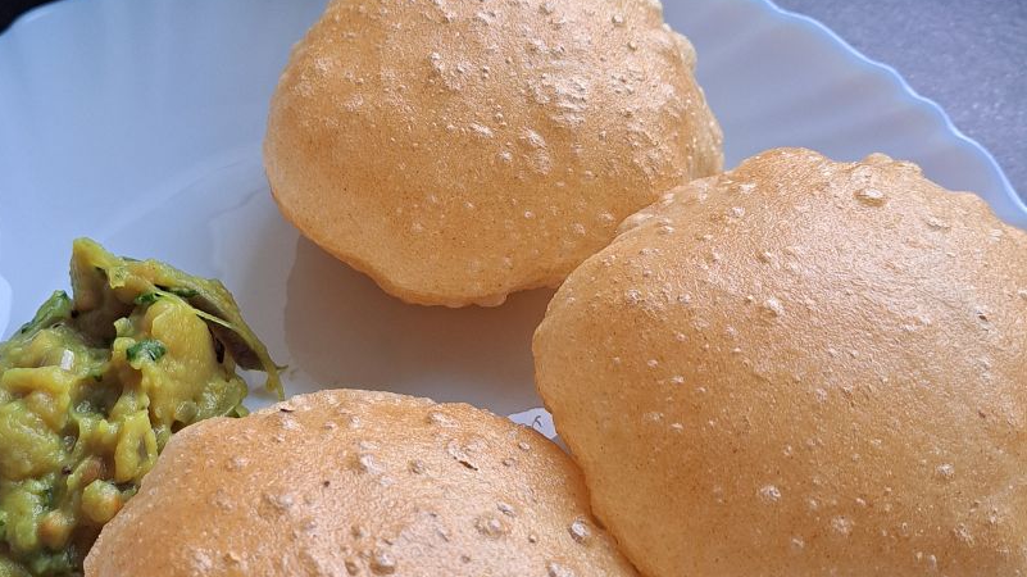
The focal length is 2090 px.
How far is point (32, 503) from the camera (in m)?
0.46
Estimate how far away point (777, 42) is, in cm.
55.4
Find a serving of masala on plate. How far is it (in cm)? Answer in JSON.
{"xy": [71, 439], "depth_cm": 46.6}
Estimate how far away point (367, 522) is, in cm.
42.5
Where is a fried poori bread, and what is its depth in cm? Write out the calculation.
Pixel: (484, 105)
Endpoints: (280, 205), (662, 22)
Apparent span = sqrt((662 - 280)**2 + (205 - 22)**2) = 424 px
Actual span ~ 10.0 cm
Depth = focal length * actual span / apparent span = 2090 * 10.0 / 424 = 49.3 cm
